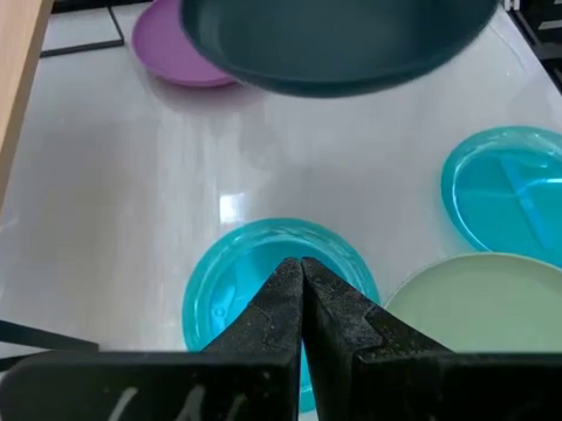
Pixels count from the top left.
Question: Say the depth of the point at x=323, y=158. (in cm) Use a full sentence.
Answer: The point at x=323, y=158 appears at a camera distance of 37.3cm.

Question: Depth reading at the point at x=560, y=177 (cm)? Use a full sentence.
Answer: The z-distance from the camera to the point at x=560, y=177 is 34.7cm.

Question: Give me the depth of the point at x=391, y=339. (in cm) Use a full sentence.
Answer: In camera coordinates, the point at x=391, y=339 has a depth of 6.2cm.

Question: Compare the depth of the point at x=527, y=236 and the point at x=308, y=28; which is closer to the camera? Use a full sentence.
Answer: When the point at x=527, y=236 and the point at x=308, y=28 are compared by distance to the camera, the closer is the point at x=308, y=28.

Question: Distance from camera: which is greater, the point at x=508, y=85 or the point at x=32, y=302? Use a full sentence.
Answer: When the point at x=508, y=85 and the point at x=32, y=302 are compared by camera distance, the farther is the point at x=508, y=85.

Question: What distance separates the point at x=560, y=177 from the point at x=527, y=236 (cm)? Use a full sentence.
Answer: A string stretched from the point at x=560, y=177 to the point at x=527, y=236 would measure 7.4cm.

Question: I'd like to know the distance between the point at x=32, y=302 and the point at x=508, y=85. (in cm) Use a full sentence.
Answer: The real-world distance between the point at x=32, y=302 and the point at x=508, y=85 is approximately 50.9cm.

